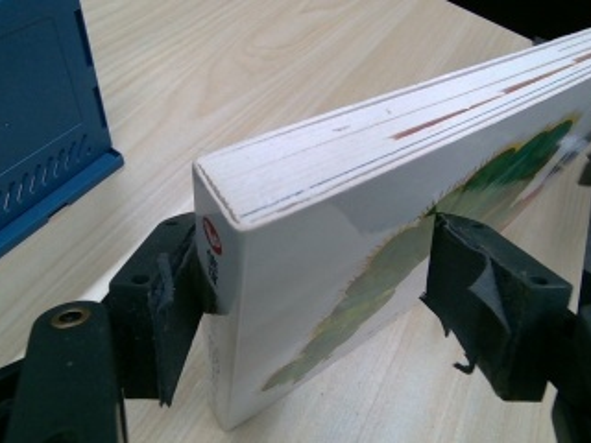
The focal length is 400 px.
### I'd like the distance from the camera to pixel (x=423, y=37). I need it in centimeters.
34.9 centimeters

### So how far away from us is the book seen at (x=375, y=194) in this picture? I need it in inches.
2.8 inches

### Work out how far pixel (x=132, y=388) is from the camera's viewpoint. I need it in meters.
0.073 meters

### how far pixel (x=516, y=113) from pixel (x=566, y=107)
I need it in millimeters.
45 millimeters

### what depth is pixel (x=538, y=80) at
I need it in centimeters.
9.6 centimeters

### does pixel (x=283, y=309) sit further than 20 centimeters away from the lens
no

